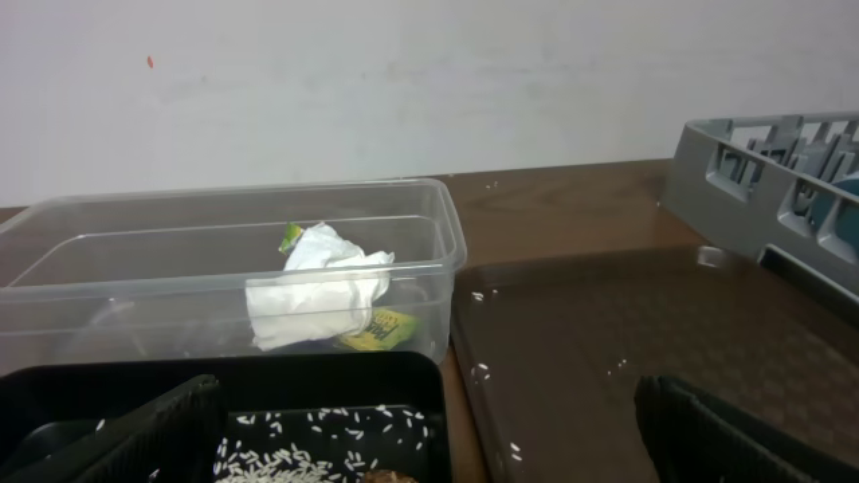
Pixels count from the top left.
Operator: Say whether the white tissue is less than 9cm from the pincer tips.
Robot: no
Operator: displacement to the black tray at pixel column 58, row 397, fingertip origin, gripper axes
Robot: Approximately 23.3cm to the left, 13.4cm down and 12.7cm forward.
